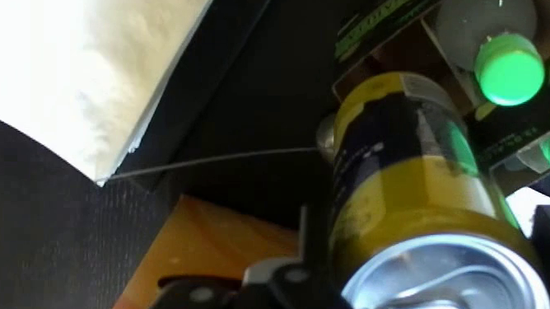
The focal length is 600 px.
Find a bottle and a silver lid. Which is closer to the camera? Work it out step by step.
Bottle: at (487, 14), depth ≈ 26.8 cm
Silver lid: at (454, 292), depth ≈ 15.4 cm
Depths: 15.4 < 26.8
Answer: silver lid
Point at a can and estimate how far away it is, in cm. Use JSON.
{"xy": [431, 251], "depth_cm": 15.0}
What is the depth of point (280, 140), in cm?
45.2
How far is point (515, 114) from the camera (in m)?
0.269
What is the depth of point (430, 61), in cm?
28.0
